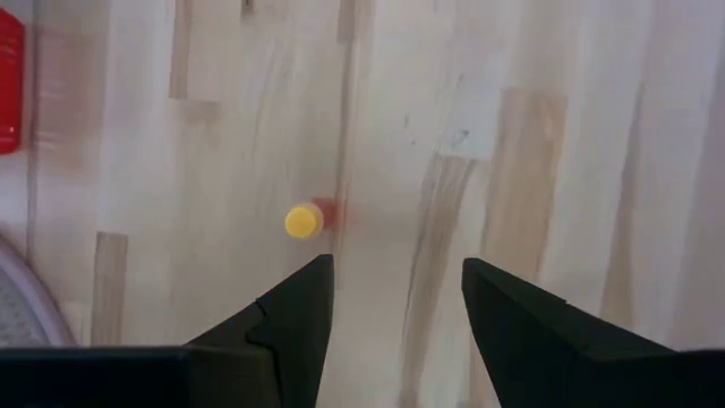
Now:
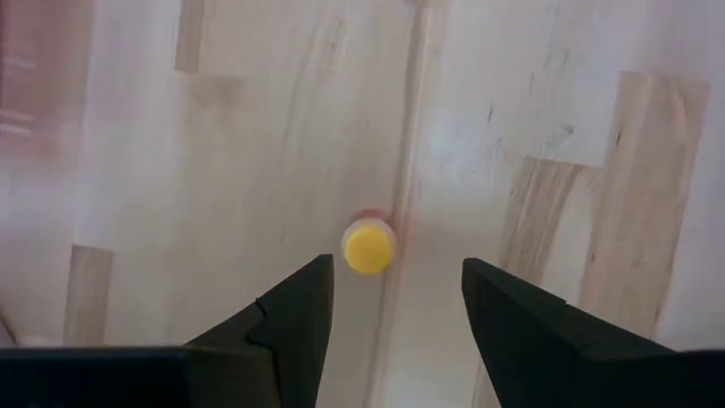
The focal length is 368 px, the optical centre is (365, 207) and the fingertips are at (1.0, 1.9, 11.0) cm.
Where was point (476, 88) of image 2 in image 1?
[394, 103]
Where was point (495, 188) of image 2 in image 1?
[412, 178]
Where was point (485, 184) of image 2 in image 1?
[404, 175]
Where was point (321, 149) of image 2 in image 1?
[280, 153]
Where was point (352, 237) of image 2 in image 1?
[291, 213]
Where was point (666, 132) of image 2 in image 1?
[538, 132]
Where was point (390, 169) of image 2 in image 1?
[332, 166]
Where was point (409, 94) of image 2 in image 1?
[344, 110]
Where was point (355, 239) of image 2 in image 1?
[293, 214]
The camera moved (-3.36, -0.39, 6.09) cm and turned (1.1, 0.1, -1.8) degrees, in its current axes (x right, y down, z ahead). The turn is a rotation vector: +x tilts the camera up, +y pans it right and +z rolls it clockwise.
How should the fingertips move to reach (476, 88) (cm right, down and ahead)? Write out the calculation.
In image 1: (394, 103)
Lens distortion: small
Corrected for the turn = (394, 103) rotated by (-1.1, -0.1, 1.8) degrees = (396, 112)
Parallax in x = 396 − 476 = -80 px
Pixels from centre = 396 − 365 = 31 px
Depth = (focal length × move right − pixels from centre × move ahead) ÷ parallax = (368 × (-3.36) − 31 × 6.09) ÷ (-80) = (-1236.48 − 188.79) ÷ (-80) = -1425.27 ÷ (-80) = 17.8 cm
Right of the camera = (x − centre x) × depth ÷ focal length = (476 − 365) × 17.8 ÷ 368 = 5.4 cm
Down from the camera = (y − centre y) × depth ÷ focal length = (88 − 207) × 17.8 ÷ 368 = -5.8 cm
Offset = (right, down, depth) − fingertips = (5.4, -5.8, 17.8) − (1.0, 1.9, 11.0) = (4.4, -7.7, 6.8) cm
Would the fingertips close on that exact spot? no
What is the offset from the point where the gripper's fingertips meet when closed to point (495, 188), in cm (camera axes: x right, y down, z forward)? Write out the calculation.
In image 1: (412, 178)
Lens distortion: small
Corrected for the turn = (412, 178) rotated by (-1.1, -0.1, 1.8) degrees = (412, 187)
Parallax in x = 412 − 495 = -83 px
Pixels from centre = 412 − 365 = 47 px
Depth = (focal length × move right − pixels from centre × move ahead) ÷ parallax = (368 × (-3.36) − 47 × 6.09) ÷ (-83) = (-1236.48 − 286.23) ÷ (-83) = -1522.71 ÷ (-83) = 18.3 cm
Right of the camera = (x − centre x) × depth ÷ focal length = (495 − 365) × 18.3 ÷ 368 = 6.5 cm
Down from the camera = (y − centre y) × depth ÷ focal length = (188 − 207) × 18.3 ÷ 368 = -0.9 cm
Offset = (right, down, depth) − fingertips = (6.5, -0.9, 18.3) − (1.0, 1.9, 11.0) = (5.5, -2.8, 7.3) cm
Would the fingertips close on that exact spot? no
